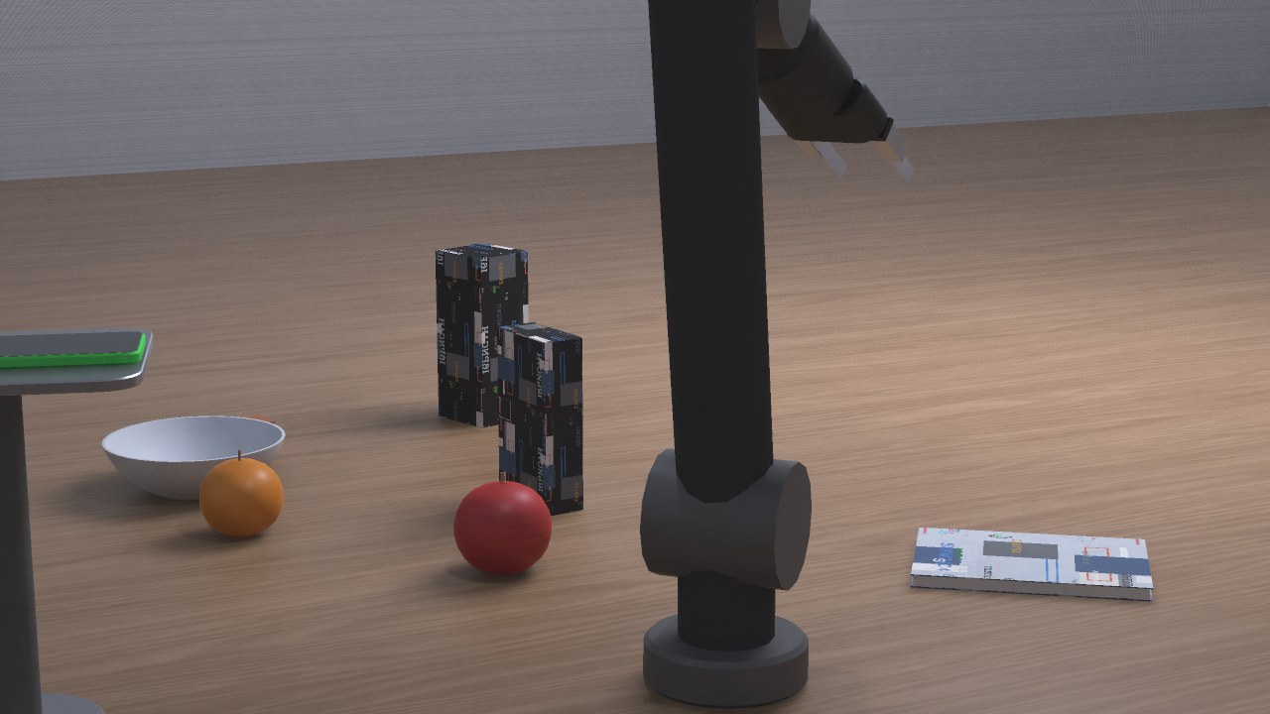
How far does the box at (542, 413) lie from the point of view of this shot?
1. 1.91m 2. 3.89m
-> 1.
Which is farther away in this picture, the bowl at (188, 446) or the book at (1032, 564)?
1. the bowl 2. the book
-> 1.
Depth reading at point (1099, 33)?
1. 3.33m 2. 5.26m
-> 2.
Depth check: is point (485, 28) in front of point (708, 301) from the camera's point of view?
1. Yes 2. No
-> 2.
Find the depth of point (750, 697).
1. 0.75m 2. 2.92m 3. 0.38m 4. 1.48m
-> 4.
Which is the more distant of point (12, 461) and point (161, 494)?
1. point (161, 494) 2. point (12, 461)
-> 1.
Tell me the distance from the camera to point (403, 382).
1. 1.29m 2. 2.46m 3. 0.35m 4. 0.67m
-> 2.
